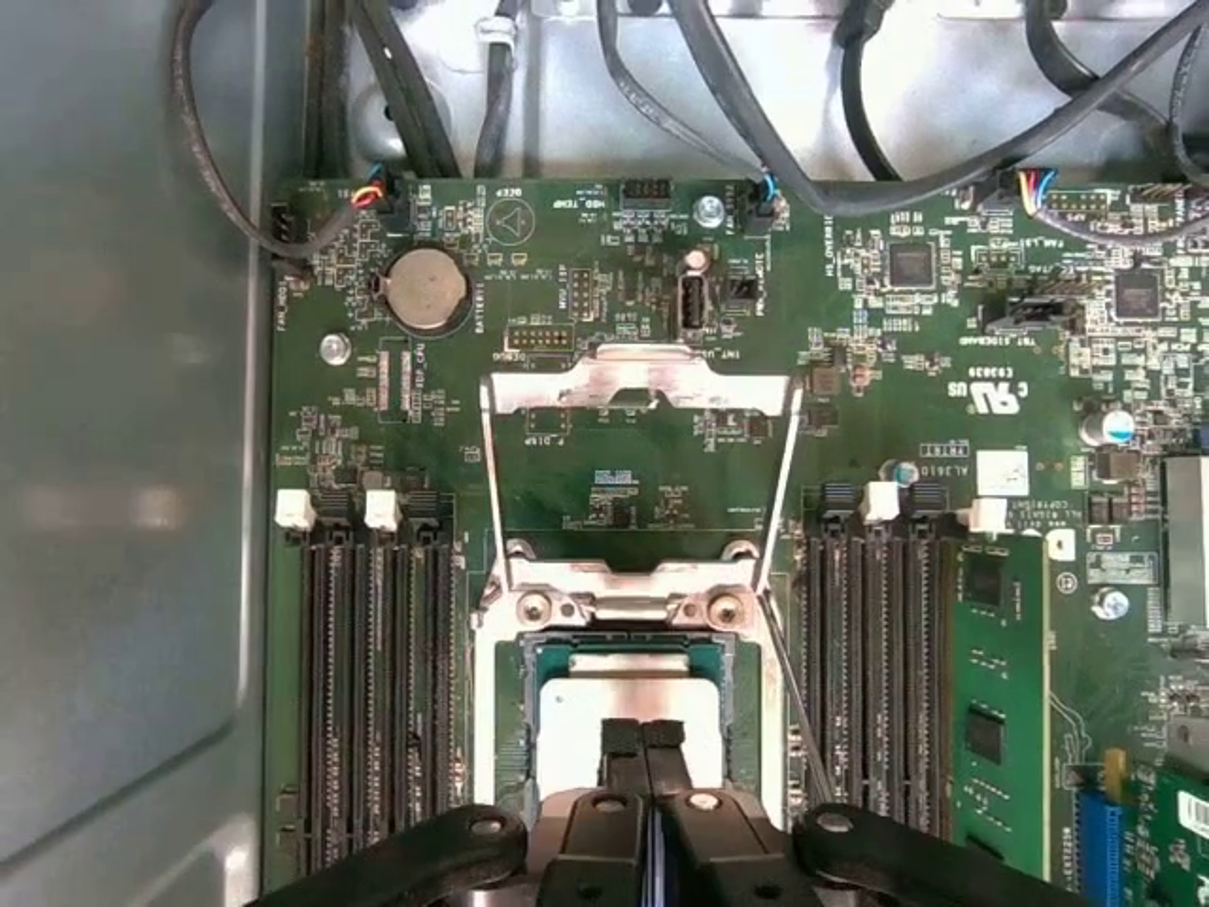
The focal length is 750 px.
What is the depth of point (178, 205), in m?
0.153
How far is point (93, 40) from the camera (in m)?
0.127
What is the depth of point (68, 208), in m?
0.121
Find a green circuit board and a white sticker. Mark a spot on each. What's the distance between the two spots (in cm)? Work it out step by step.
Green circuit board: pixel (954, 339), depth ≈ 18.9 cm
White sticker: pixel (1002, 467), depth ≈ 18.8 cm
Difference in the image plane ≈ 3.4 cm
Depth difference = 18.9 - 18.8 = 0.1 cm
Distance = √(difference in the image plane² + depth difference²) = √(3.4² + 0.1²) = 3.4 cm
